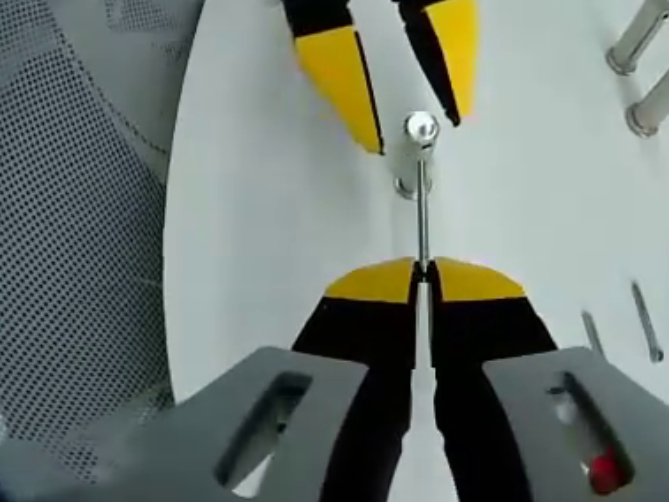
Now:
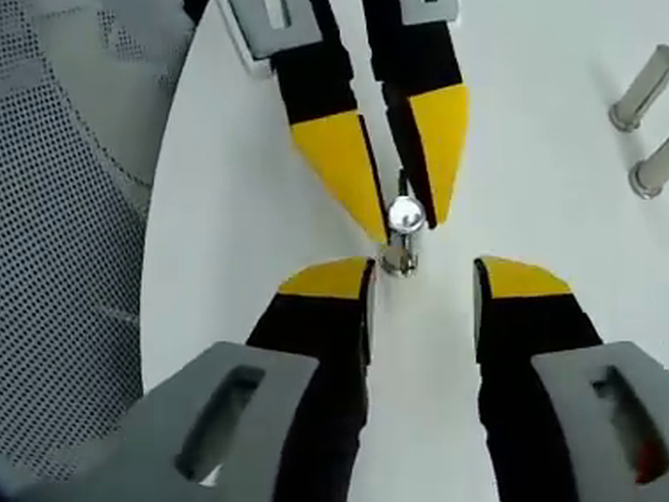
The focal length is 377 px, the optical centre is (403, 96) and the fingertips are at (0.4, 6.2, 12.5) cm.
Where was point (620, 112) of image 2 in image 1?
[616, 55]
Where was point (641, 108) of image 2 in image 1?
[636, 52]
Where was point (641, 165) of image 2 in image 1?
[636, 105]
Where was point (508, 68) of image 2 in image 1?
[509, 14]
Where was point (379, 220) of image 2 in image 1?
[373, 130]
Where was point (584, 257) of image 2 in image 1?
[584, 189]
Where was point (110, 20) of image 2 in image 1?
out of view
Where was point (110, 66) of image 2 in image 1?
[121, 37]
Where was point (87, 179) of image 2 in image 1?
[106, 140]
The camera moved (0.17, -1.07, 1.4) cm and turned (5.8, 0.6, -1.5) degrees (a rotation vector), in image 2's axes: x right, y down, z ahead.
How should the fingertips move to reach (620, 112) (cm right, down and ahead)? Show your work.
Match in image 1: (616, 55)
Lens distortion: too large to triangulate
Depth by eye ≈ 22.5 cm
Right of the camera ≈ 14.7 cm
Down from the camera ≈ 1.1 cm
From the fingertips = (right, down, depth) - fingertips = (14.7, 1.1, 22.5) - (0.4, 6.2, 12.5) = (14.3, -5.1, 10.0) cm
Is that point where the fingertips would close? no
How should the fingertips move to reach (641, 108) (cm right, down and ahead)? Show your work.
Match in image 1: (636, 52)
Lens distortion: too large to triangulate
Depth by eye ≈ 21.0 cm
Right of the camera ≈ 15.5 cm
Down from the camera ≈ 0.8 cm
From the fingertips = (right, down, depth) - fingertips = (15.5, 0.8, 21.0) - (0.4, 6.2, 12.5) = (15.1, -5.4, 8.5) cm
Is that point where the fingertips would close? no
